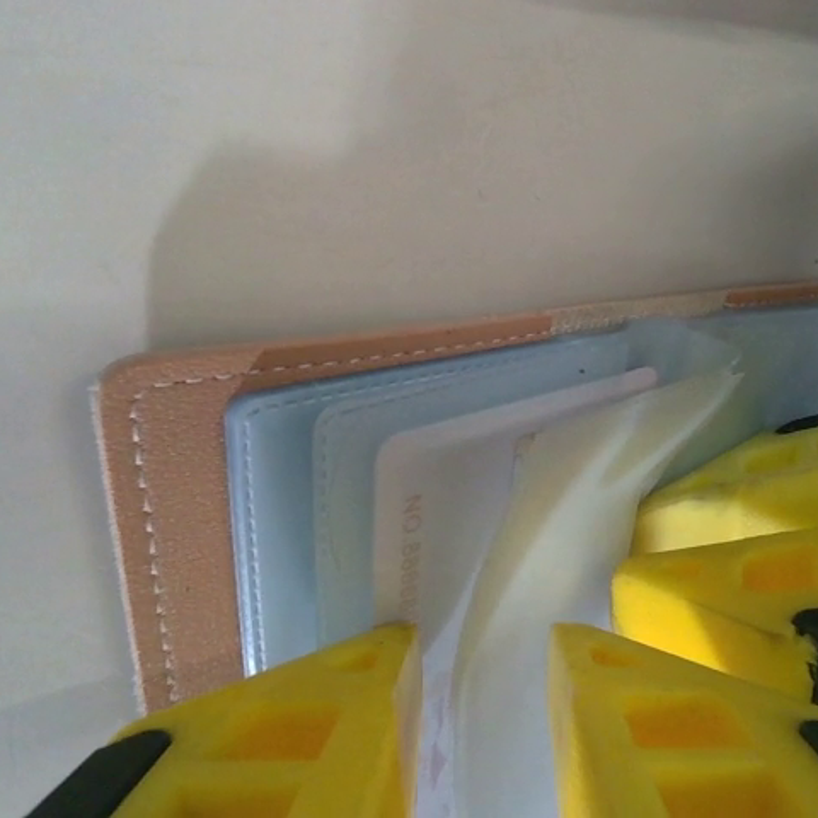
Q1. If a robot wrongly reported which side of the wallet near <183, 495> the card near <438, 495> is on, what did it report, right or left?
A1. left

Q2. If the goal is to get the wallet near <183, 495> farther from the photo's vertical midline, should I tap its left or right side?
A2. right

